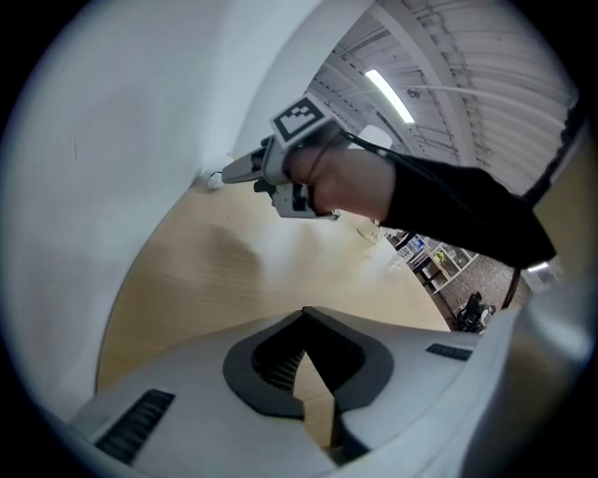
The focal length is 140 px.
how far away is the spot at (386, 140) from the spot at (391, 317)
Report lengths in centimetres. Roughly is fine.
56 centimetres
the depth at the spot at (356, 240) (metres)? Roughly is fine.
0.53 metres
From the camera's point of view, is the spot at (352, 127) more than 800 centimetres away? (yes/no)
no
